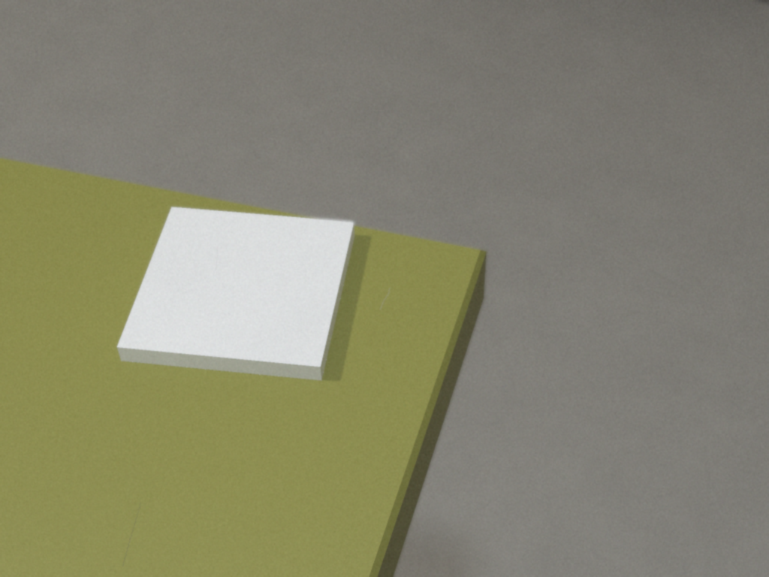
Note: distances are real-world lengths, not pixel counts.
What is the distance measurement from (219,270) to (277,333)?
3.8 cm

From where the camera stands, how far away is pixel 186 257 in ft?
1.38

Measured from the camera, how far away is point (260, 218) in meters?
0.43

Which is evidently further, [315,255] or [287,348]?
[315,255]

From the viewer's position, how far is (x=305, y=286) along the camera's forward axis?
40.8cm

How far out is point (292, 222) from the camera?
0.43 meters

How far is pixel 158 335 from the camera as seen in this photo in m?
0.39

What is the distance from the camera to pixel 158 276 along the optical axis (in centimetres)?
41.4

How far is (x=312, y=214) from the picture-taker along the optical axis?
1.37m

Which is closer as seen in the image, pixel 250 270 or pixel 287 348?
pixel 287 348

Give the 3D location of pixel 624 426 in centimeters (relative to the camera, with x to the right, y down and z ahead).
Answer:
(23.7, 13.6, 115.4)

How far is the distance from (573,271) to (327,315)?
930 mm

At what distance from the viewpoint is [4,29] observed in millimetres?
1649

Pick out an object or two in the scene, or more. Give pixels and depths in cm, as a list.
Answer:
- tile (240, 294): 40.7 cm

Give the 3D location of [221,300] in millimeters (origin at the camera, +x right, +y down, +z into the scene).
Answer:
(-56, 4, 405)

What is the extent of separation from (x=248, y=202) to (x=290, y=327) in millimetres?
1009

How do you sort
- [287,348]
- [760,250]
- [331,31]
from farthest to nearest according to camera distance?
[331,31], [760,250], [287,348]

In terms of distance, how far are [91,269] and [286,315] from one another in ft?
0.26
